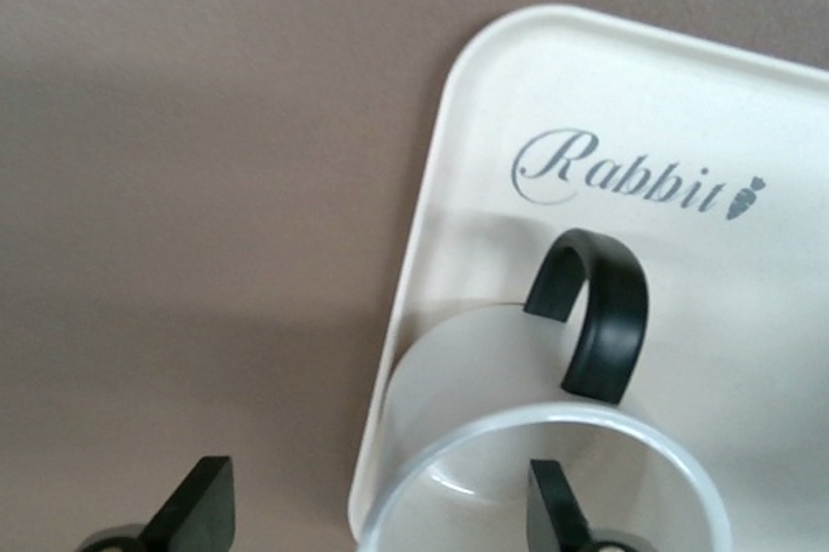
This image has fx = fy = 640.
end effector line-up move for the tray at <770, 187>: Right by 13.2 centimetres; up by 8.4 centimetres.
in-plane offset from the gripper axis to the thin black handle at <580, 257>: Right by 5.4 centimetres; up by 6.3 centimetres.
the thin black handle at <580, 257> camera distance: 17.4 centimetres.
